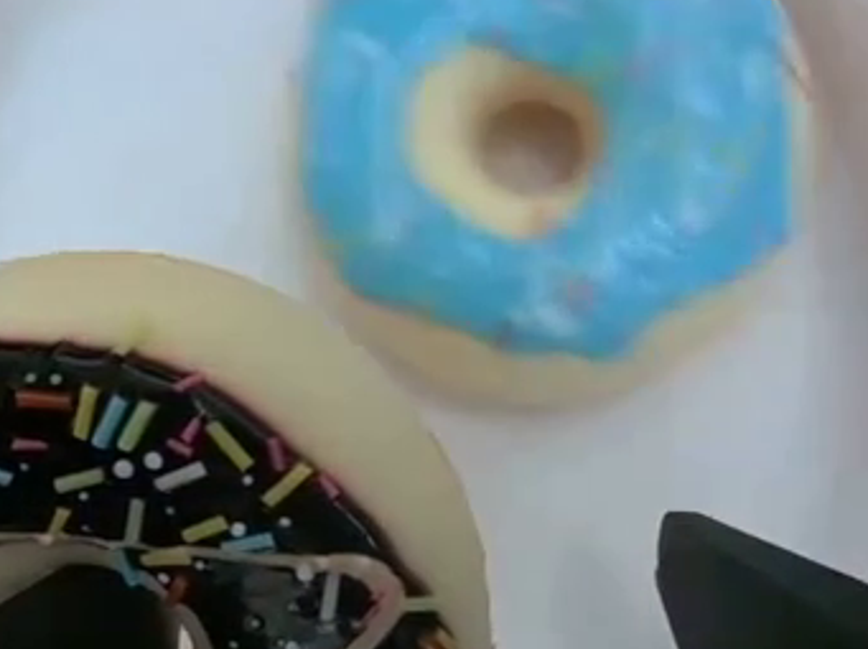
Could you tell me how far to the left or right the blue donut at <640, 16> is from the fingers? Answer: It comes to 32 mm right.
how far is the chocolate donut at <1, 446> away from the gripper tips Answer: Roughly 55 mm.
Which direction, left or right, aligns the end effector with the white plate at <75, 118>? Answer: Easy: left.
For the white plate at <75, 118>, give the up-or-down offset from the gripper's boresight in the wrist image. Answer: 51 mm up in the tool frame.
How far is it, along the gripper's heading, from the fingertips to the white plate at <75, 118>? Answer: That'd be 77 mm.
